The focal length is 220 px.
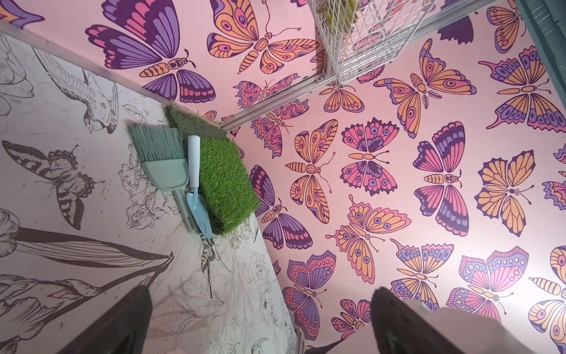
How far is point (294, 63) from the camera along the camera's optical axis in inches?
25.17

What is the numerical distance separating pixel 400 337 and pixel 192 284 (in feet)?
1.177

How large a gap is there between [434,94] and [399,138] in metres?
0.157

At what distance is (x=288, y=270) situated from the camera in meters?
0.815

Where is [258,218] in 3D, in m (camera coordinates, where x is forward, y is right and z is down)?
(0.831, -0.098, 0.143)

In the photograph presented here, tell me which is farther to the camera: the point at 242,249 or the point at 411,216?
the point at 411,216

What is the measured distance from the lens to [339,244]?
788 millimetres

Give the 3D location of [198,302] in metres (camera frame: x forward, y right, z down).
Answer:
(0.361, -0.140, 0.192)

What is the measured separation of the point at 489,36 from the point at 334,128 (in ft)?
1.632

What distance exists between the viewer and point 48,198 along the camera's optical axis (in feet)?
0.655

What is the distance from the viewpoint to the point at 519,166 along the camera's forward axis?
2.347 ft

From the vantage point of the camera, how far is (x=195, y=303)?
0.352 meters

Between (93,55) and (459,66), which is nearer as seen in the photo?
(93,55)

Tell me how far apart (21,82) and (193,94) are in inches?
14.28

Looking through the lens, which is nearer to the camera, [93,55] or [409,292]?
[93,55]

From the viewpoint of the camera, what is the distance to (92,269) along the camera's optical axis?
21.9cm

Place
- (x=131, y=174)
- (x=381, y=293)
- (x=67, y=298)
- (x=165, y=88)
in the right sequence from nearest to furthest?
(x=381, y=293), (x=67, y=298), (x=131, y=174), (x=165, y=88)

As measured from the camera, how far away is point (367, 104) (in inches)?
30.18

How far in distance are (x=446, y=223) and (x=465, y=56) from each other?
1.569 ft

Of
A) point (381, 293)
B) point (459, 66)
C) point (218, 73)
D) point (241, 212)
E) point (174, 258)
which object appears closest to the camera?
point (381, 293)

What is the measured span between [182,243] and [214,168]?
20.6 cm

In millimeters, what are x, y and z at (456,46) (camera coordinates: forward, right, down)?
(728, 524, -373)

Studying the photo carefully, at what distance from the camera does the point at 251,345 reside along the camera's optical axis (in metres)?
0.473
